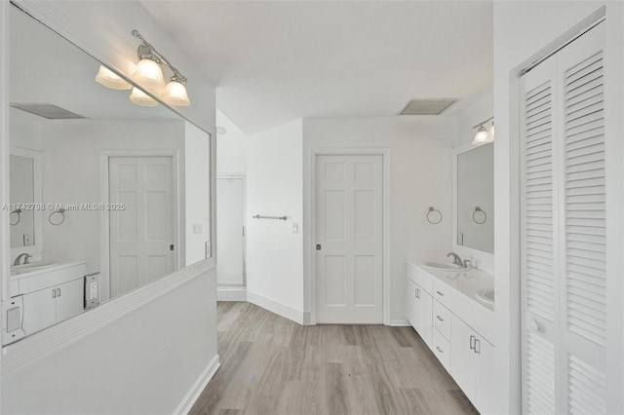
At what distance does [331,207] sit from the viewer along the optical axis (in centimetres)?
388

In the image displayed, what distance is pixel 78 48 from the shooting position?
123 cm

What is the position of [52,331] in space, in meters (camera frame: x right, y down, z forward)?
(-0.87, 0.42, 1.08)

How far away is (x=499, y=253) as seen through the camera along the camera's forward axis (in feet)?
5.37

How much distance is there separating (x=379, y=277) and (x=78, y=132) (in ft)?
10.9

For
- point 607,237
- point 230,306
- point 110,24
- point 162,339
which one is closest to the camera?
point 607,237

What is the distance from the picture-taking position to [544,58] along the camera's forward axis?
4.50 ft

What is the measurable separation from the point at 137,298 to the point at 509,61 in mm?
2148

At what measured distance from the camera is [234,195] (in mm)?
4855

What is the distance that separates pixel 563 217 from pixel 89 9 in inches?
80.7

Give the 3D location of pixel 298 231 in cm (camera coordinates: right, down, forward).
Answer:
(-16, 29, 389)

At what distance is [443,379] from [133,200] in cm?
263

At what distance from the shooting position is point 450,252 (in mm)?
3633

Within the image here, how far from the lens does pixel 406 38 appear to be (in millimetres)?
1998

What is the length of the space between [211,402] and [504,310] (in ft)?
6.60

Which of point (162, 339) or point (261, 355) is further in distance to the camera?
point (261, 355)

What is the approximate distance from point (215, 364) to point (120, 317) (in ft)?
4.99

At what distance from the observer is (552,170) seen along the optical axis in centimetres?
133

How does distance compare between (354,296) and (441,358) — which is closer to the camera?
(441,358)

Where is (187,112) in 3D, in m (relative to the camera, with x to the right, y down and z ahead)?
(-0.85, -0.65, 2.20)

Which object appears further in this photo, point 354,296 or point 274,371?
point 354,296

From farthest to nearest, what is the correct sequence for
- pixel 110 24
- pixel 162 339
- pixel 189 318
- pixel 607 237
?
pixel 189 318
pixel 162 339
pixel 110 24
pixel 607 237

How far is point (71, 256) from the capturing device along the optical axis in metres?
1.22
